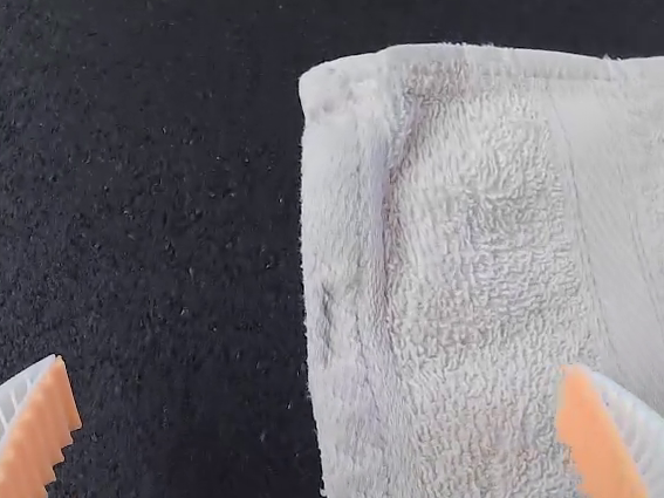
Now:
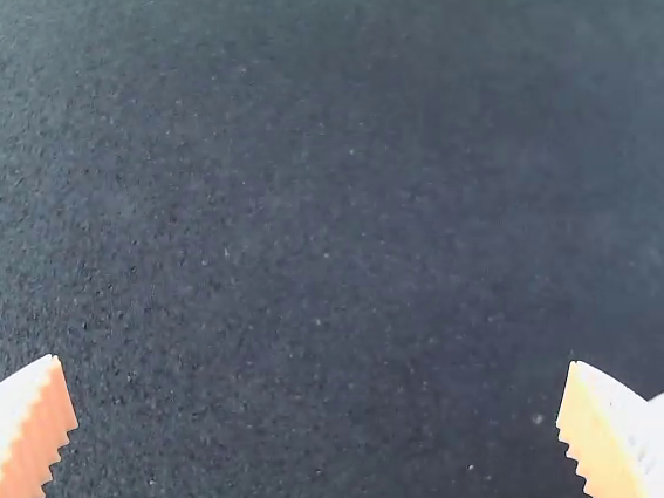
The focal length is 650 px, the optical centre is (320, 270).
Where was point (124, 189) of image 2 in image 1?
out of view
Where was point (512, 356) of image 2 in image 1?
out of view
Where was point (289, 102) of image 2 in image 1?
[70, 162]
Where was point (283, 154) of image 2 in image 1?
[60, 301]
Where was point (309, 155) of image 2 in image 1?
[108, 296]
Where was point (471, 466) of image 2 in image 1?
out of view
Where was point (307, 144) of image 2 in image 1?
[102, 268]
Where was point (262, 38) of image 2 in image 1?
[36, 18]
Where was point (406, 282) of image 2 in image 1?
out of view
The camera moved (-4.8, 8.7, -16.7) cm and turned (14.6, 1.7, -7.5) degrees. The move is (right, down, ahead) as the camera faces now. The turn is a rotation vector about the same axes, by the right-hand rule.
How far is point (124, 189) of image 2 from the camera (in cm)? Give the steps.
In image 1: out of view, so can't triangulate
Depth ≈ 27.8 cm
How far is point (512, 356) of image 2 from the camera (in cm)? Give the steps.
In image 1: out of view, so can't triangulate
Depth ≈ 25.6 cm
